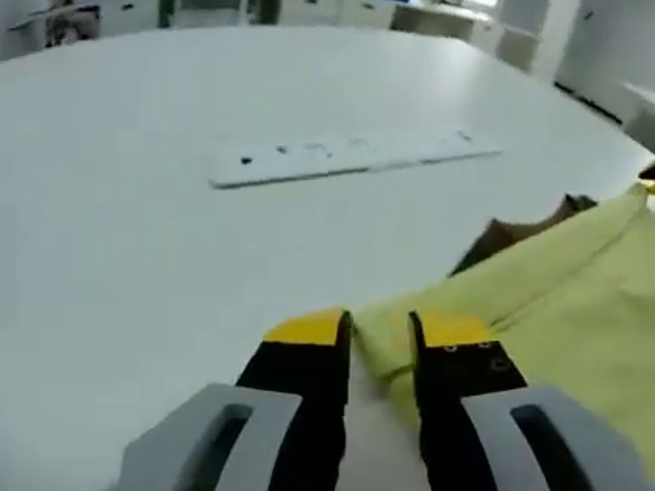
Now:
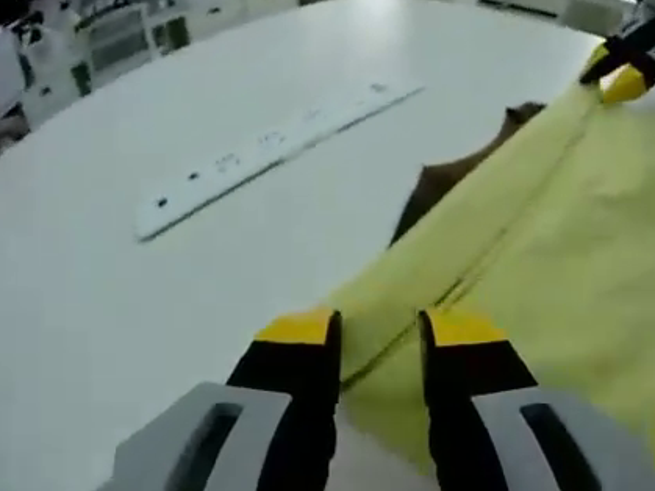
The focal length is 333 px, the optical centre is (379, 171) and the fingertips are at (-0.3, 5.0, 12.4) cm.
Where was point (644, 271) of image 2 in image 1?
[640, 364]
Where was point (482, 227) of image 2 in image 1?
[524, 285]
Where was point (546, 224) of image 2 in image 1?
[576, 300]
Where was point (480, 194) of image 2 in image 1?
[531, 258]
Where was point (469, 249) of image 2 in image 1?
[510, 300]
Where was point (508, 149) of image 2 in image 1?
[562, 228]
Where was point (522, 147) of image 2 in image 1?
[573, 231]
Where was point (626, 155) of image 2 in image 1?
[653, 266]
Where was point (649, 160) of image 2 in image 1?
out of view
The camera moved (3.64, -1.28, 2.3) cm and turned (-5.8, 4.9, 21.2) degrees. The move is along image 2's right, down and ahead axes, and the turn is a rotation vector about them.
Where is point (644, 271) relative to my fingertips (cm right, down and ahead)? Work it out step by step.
Same point in image 1: (640, 364)
Lens distortion: too large to triangulate
Estimated depth ≈ 13.2 cm
Right of the camera ≈ 14.5 cm
Down from the camera ≈ 5.4 cm
Offset = (right, down, depth) - fingertips = (14.5, 5.4, 13.2) - (-0.3, 5.0, 12.4) = (14.8, 0.4, 0.8) cm
Between the fingers? no
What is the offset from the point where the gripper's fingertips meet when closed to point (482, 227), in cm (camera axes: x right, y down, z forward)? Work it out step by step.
Same point in image 1: (524, 285)
Lens distortion: too large to triangulate
Estimated depth ≈ 16.4 cm
Right of the camera ≈ 5.3 cm
Down from the camera ≈ 2.9 cm
Offset = (right, down, depth) - fingertips = (5.3, 2.9, 16.4) - (-0.3, 5.0, 12.4) = (5.6, -2.1, 4.0) cm
Between the fingers? no
